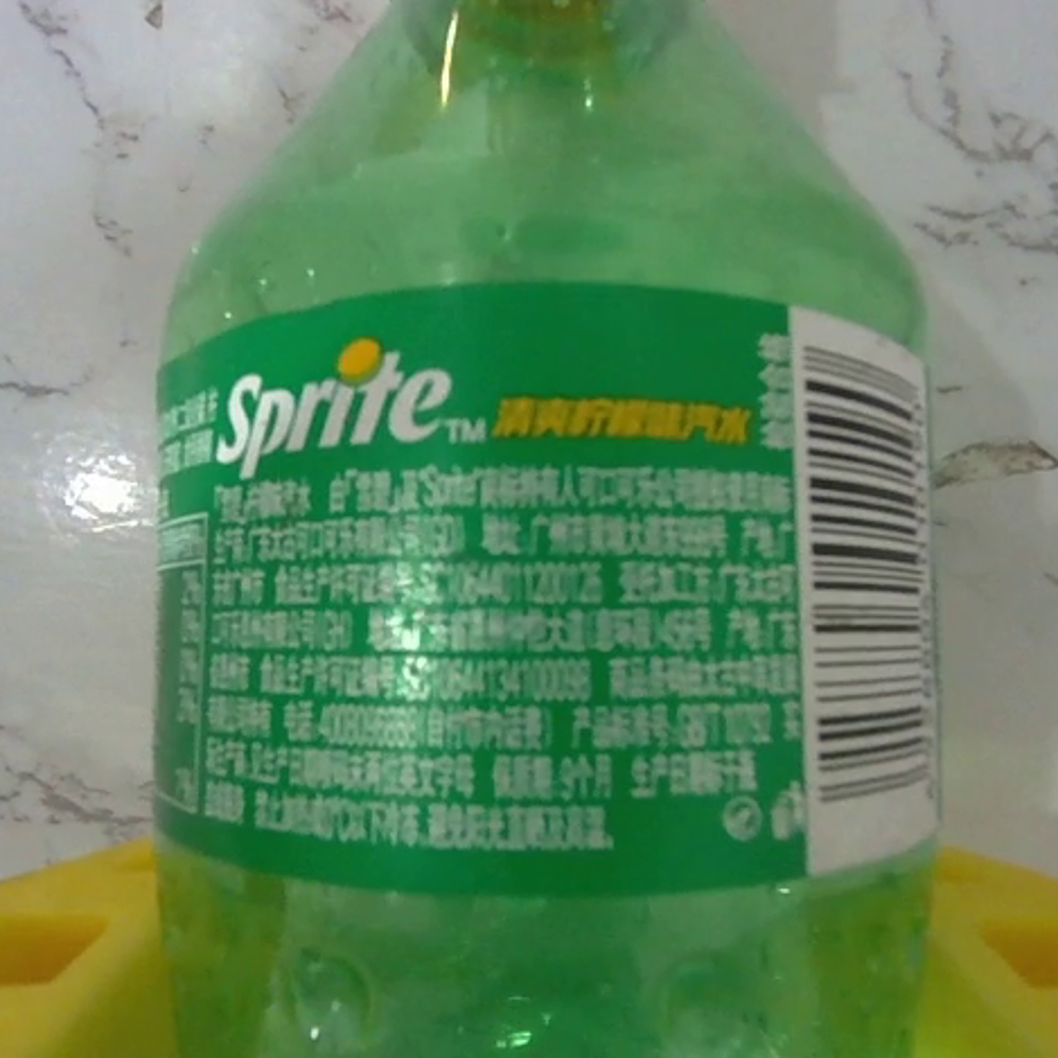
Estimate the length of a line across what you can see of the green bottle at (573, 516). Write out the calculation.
Real size ≈ 6.1 cm
Endpoints: (161, 516), (926, 516)
Size in pixels = 926 − 161 = 765 px
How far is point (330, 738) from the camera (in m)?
0.058
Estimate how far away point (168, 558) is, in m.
0.071
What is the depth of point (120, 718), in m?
0.108
